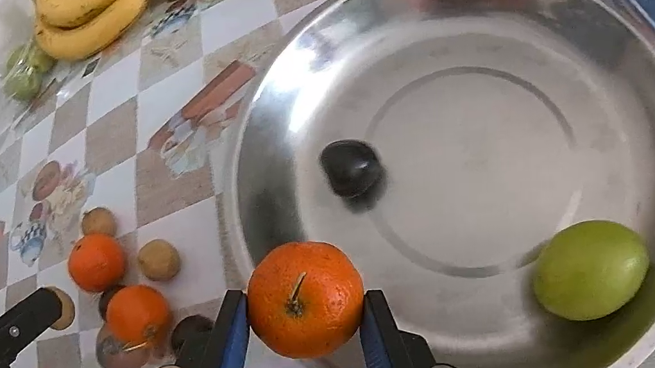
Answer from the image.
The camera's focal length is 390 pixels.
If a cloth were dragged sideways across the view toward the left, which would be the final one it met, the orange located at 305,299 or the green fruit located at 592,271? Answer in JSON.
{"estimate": "the orange"}
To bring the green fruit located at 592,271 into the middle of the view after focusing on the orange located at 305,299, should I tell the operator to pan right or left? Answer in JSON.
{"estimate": "right"}
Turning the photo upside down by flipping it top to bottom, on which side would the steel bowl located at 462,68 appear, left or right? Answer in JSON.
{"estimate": "right"}
